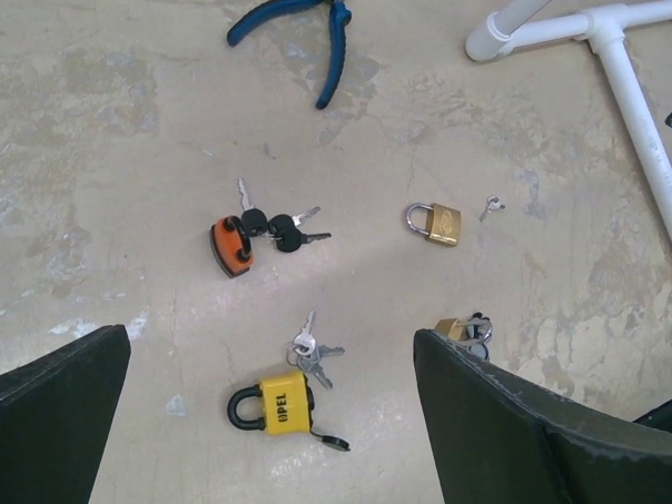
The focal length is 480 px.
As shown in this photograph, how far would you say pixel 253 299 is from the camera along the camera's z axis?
40.3 cm

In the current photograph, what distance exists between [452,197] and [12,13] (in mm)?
429

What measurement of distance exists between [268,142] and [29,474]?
1.234 feet

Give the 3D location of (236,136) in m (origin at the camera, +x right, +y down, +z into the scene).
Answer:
(-0.090, -0.104, 0.425)

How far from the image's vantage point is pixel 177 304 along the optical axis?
378 mm

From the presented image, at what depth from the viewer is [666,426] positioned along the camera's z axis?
1.758 feet

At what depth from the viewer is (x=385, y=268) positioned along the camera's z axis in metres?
0.456

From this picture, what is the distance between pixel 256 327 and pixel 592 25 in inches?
20.97

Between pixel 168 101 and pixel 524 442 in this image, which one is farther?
pixel 168 101

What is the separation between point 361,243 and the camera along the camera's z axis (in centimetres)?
45.1

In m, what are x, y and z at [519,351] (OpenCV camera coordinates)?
(0.183, 0.100, 0.495)

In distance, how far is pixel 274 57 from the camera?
45.4 cm

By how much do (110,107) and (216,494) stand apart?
32.7cm

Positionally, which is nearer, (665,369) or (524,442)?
(524,442)

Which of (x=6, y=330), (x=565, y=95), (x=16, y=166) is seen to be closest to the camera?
(x=6, y=330)

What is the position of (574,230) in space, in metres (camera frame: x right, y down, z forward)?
(0.264, -0.023, 0.554)

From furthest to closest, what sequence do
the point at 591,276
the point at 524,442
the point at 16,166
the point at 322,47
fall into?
the point at 591,276 → the point at 322,47 → the point at 16,166 → the point at 524,442

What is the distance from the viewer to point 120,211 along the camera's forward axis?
14.76 inches

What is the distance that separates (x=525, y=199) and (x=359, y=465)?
1.074 ft

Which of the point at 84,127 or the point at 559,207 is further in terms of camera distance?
the point at 559,207

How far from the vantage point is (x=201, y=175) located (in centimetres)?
40.6

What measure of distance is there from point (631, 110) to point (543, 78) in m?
0.113

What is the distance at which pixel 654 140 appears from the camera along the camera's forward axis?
23.17 inches
